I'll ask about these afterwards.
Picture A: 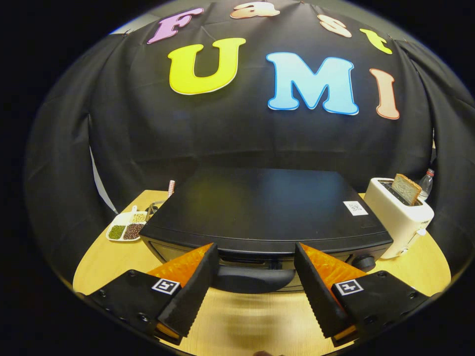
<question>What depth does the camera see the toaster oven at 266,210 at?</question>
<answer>Around 7.9 in.</answer>
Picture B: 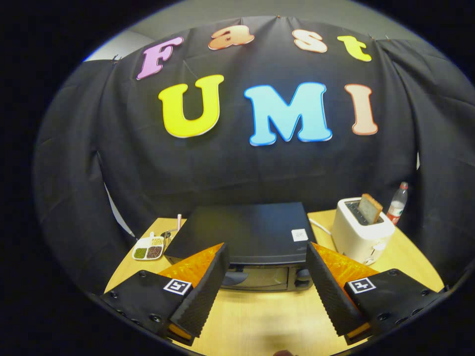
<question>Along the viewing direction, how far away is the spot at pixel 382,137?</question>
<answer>Around 21.8 in.</answer>
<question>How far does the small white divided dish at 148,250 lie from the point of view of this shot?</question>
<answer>Around 19.7 in.</answer>
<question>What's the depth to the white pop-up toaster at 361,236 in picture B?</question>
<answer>Around 10.8 in.</answer>
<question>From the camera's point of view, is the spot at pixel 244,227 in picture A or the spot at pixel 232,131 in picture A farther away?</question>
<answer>The spot at pixel 232,131 in picture A.</answer>
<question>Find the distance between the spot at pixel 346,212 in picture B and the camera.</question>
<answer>Around 15.2 in.</answer>
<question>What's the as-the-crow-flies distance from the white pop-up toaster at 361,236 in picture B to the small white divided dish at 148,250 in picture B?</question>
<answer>Around 28.6 in.</answer>
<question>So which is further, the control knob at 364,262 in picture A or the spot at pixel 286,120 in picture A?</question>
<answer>The spot at pixel 286,120 in picture A.</answer>
